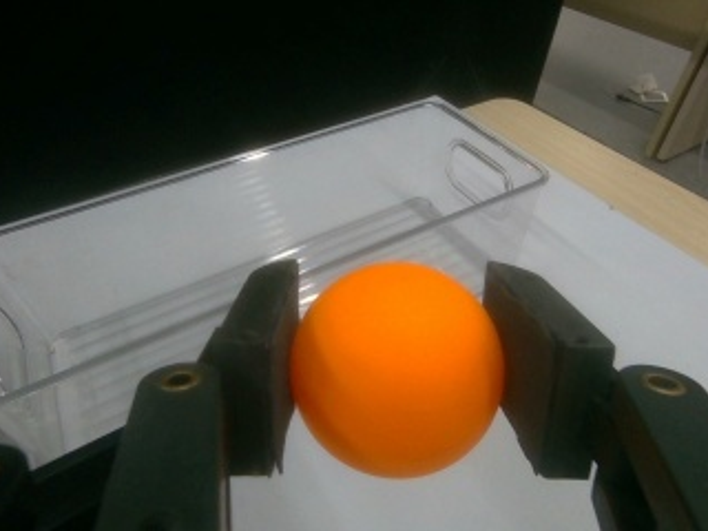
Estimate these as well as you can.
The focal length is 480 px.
Operator: does the camera sit more than 180mm from the point at (379,355)
(A) No (B) Yes
Robot: A
Operator: What's the spatial distance between the orange ball near (394,368) and the point at (379,355)? Roughly is fine.
Robot: 3mm
Operator: Compute the norm of the vector from the point at (401,235) to the point at (689,211).
(A) 284mm (B) 586mm (C) 1213mm
Robot: A
Operator: How far is the orange ball near (394,368) from me, looking through this camera?
(A) 48mm (B) 21mm (C) 74mm (D) 31mm
Robot: C
Operator: Estimate the distance between the camera and the point at (34,233).
(A) 1038mm (B) 366mm (C) 616mm (D) 218mm
Robot: D
Operator: Find the depth of the point at (689,211).
(A) 260mm (B) 366mm (C) 516mm (D) 726mm
Robot: B
Operator: Tell me the distance from the viewpoint to the point at (98,127).
(A) 549mm (B) 945mm (C) 319mm (D) 1627mm
Robot: B
